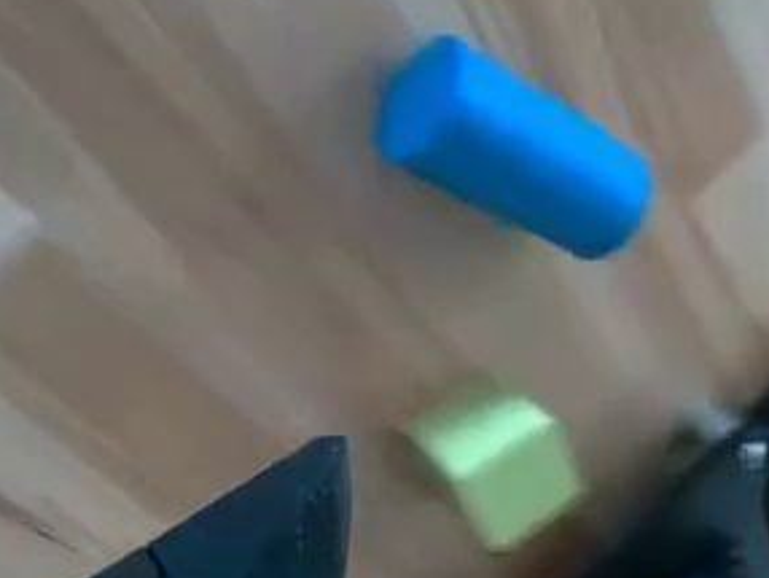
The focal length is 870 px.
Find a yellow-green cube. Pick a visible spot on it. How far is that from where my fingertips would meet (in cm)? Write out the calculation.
Where the fingertips would meet: at (565, 469), depth ≈ 10.9 cm
Yellow-green cube: at (496, 471), depth ≈ 22.4 cm
Ahead = object depth - fingertip depth = 22.4 - 10.9 = 11.5 cm
Right of the fingertips ≈ -0.7 cm
Down from the fingertips ≈ 2.0 cm
Straight-line distance = √(ahead² + right² + down²) = √(11.5² + (-0.7)² + 2.0²) = 11.7 cm
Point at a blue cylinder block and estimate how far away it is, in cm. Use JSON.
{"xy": [512, 146], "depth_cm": 19.1}
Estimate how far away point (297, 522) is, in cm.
8.1
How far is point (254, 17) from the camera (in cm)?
18.5
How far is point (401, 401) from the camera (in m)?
0.240
